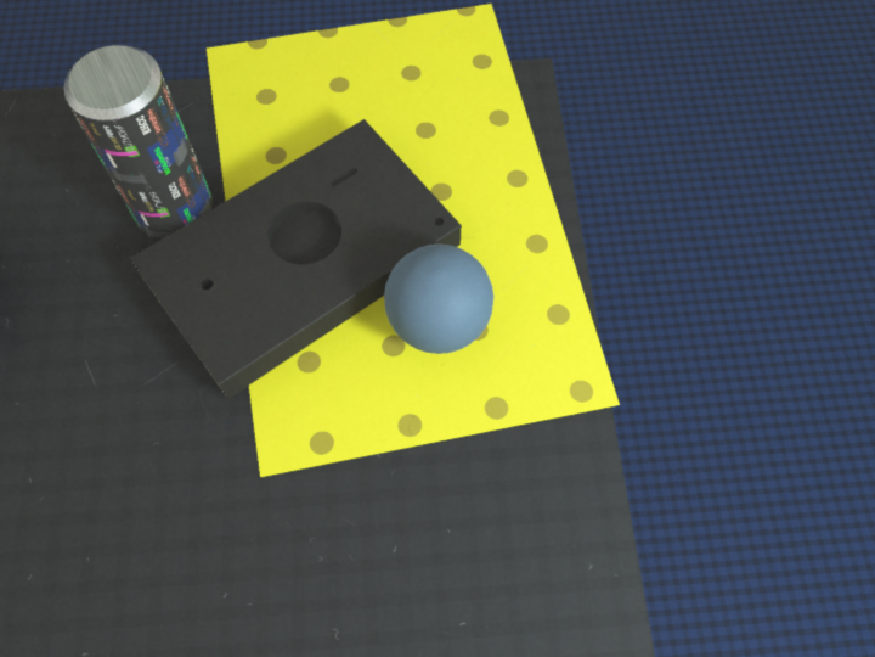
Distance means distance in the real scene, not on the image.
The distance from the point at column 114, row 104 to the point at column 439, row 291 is 20.4 cm.
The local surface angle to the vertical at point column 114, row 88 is 90 deg.
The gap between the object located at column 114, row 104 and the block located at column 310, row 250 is 0.4 cm.
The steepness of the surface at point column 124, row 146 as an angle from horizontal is 90 deg.
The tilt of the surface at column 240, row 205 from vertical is 90 deg.
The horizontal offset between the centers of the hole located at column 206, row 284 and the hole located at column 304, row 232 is 7.0 cm.
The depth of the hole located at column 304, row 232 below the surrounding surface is 1.2 cm.
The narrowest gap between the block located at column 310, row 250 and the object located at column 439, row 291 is 0.5 cm.
